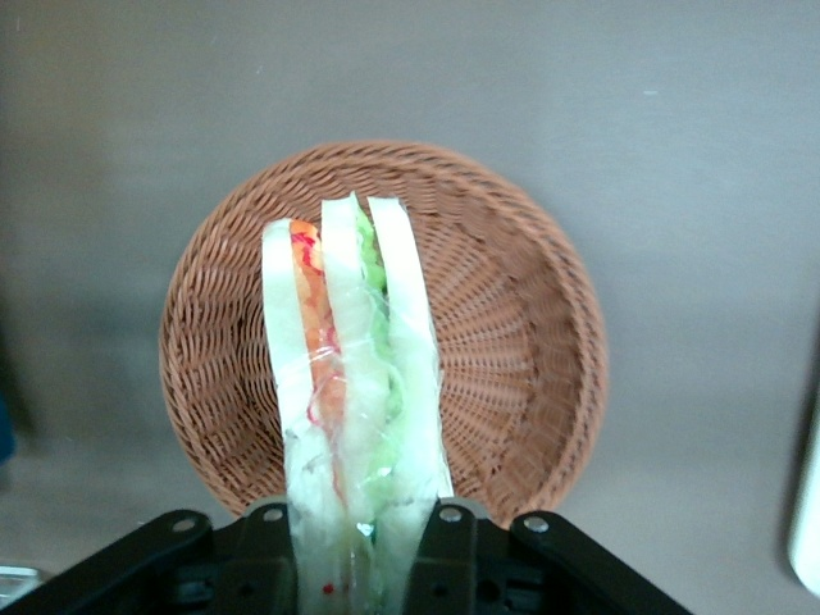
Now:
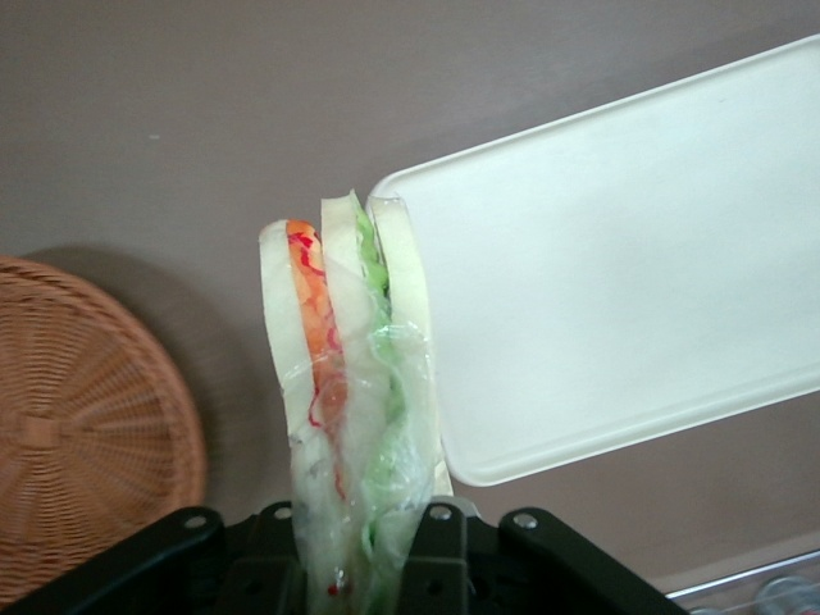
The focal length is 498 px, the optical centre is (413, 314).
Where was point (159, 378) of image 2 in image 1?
[591, 362]
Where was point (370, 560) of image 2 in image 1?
moved
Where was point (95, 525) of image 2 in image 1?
hidden
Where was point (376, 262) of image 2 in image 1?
moved
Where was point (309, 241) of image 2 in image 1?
moved
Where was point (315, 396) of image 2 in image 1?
moved
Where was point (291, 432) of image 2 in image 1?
moved
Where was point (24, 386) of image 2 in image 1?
hidden
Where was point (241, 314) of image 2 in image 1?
[646, 315]
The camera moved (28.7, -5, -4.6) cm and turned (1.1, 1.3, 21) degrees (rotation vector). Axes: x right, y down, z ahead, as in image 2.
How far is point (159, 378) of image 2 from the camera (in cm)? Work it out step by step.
Same point in image 1: (591, 362)
Lens distortion: small
Corrected for the turn = (591, 362) rotated by (-1.1, -1.3, -21) degrees = (586, 307)
Disparity in x = 586 - 159 = 427 px
Pixels from centre = 586 - 413 = 173 px
Depth = (focal length * move right - pixels from centre * move ahead) / disparity = (498 * 28.7 - 173 * (-4.6)) / 427 = (14292.6 - (-795.8)) / 427 = 15088.4 / 427 = 35.3 cm
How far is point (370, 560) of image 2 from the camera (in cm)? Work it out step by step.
Same point in image 1: it moved, so can't triangulate
Depth: about 10.7 cm
